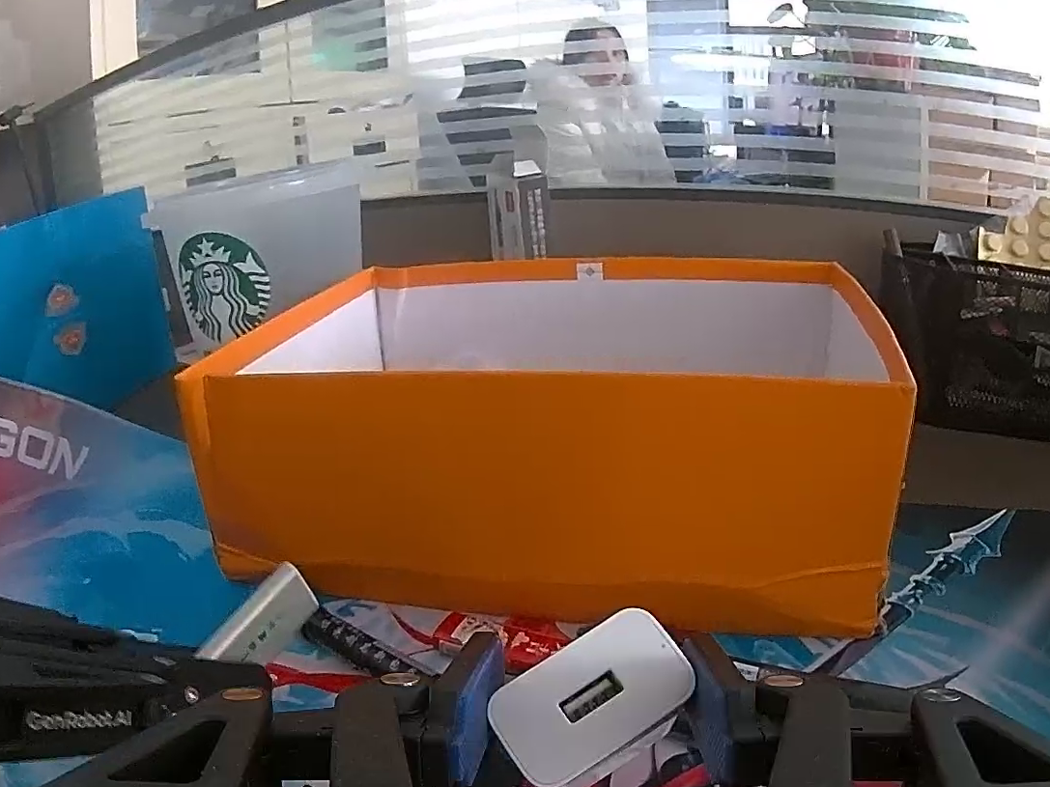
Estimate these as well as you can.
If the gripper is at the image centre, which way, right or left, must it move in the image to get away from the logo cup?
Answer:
right
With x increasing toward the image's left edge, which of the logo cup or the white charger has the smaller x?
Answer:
the white charger
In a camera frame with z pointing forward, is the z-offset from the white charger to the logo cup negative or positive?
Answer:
positive
